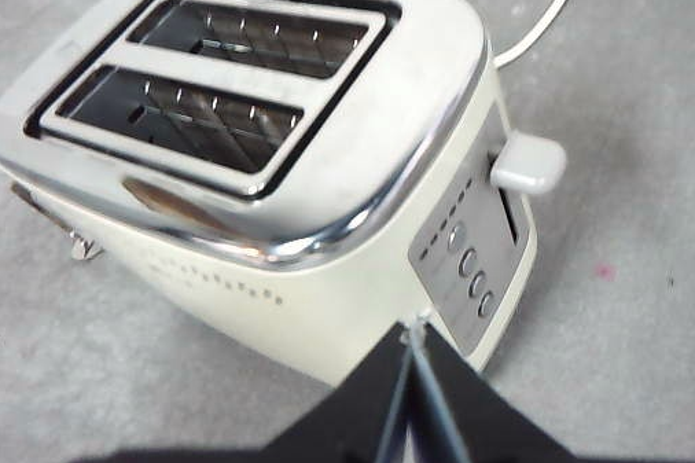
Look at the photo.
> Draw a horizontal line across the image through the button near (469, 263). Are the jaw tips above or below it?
In the image, the jaw tips are below the button near (469, 263).
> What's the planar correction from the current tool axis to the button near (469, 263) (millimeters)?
It's 21 millimeters right and 48 millimeters down.
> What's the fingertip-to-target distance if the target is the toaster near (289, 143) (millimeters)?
It measures 127 millimeters.
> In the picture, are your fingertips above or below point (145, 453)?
In the picture, the fingertips are above point (145, 453).
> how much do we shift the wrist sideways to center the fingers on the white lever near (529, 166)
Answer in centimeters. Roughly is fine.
5 centimeters right, approximately.
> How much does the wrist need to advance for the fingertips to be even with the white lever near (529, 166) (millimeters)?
Around 135 millimeters forward.
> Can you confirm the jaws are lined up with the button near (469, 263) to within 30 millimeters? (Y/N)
N.
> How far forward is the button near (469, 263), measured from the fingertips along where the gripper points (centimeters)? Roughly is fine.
Roughly 13 centimeters ahead of the tips.
